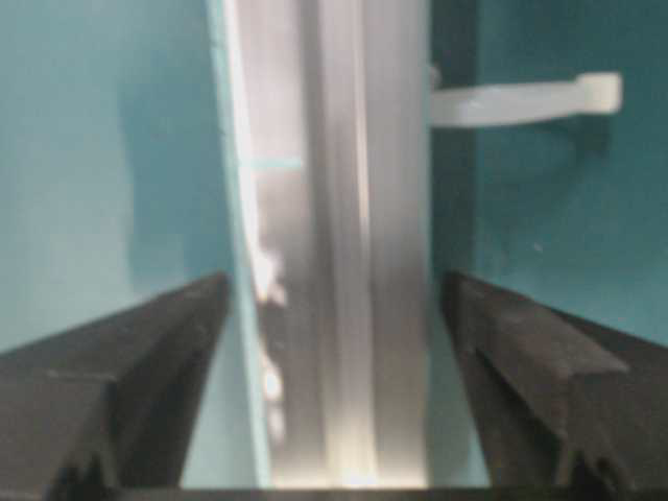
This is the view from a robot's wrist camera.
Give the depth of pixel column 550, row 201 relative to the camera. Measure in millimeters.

165 mm.

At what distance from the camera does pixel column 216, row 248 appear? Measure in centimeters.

16.7 cm.

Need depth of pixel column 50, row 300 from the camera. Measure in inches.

6.7 in.

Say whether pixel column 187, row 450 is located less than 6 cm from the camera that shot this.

No.

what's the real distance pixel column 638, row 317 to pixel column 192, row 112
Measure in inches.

4.9 in.

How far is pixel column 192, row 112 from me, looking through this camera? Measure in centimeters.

15.4 cm.

